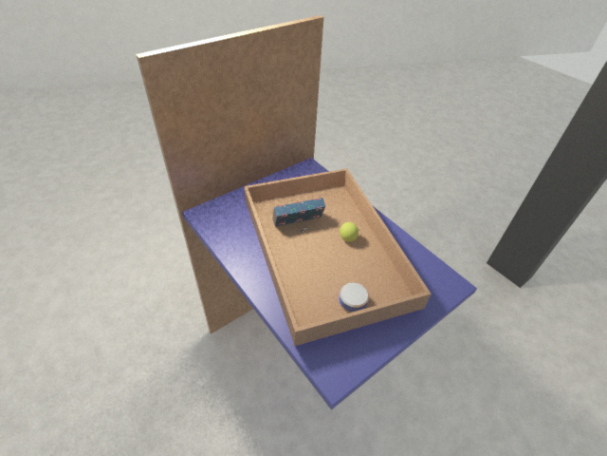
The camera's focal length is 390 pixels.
Question: Estimate the distance between the camera and the box at (298,212).
A. 128.9 centimeters
B. 276.9 centimeters
C. 60.0 centimeters
Answer: A. 128.9 centimeters

Question: Check: the can at (353,296) nearer than 49 centimeters to camera?
A. Yes
B. No
Answer: B. No

Question: What's the depth to the spot at (325,330)?
A. 209.0 centimeters
B. 103.2 centimeters
C. 51.0 centimeters
D. 25.2 centimeters
Answer: B. 103.2 centimeters

Question: how far away is the spot at (377,320) from the camera in this shot
A. 154.5 centimeters
B. 109.5 centimeters
C. 217.9 centimeters
D. 77.6 centimeters
Answer: B. 109.5 centimeters

